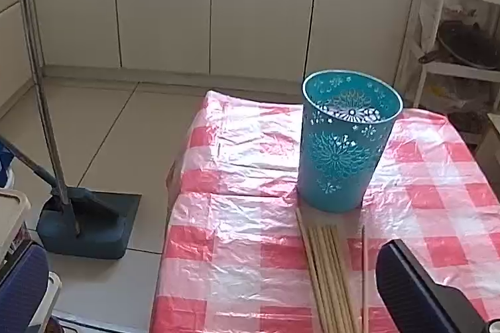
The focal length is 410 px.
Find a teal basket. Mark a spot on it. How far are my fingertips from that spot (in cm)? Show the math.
Where the fingertips would meet: pixel (208, 235), depth ≈ 13.1 cm
Teal basket: pixel (335, 130), depth ≈ 45.5 cm
Forward = object depth - fingertip depth = 45.5 - 13.1 = 32.4 cm
Right of the fingertips ≈ 14.5 cm
Down from the fingertips ≈ -3.3 cm
Distance = sqrt(forward^2 + right^2 + down^2) = sqrt(32.4^2 + 14.5^2 + (-3.3)^2) = 35.6 cm
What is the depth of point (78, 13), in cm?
153.5
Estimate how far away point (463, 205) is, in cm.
52.8
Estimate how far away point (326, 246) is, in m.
0.481
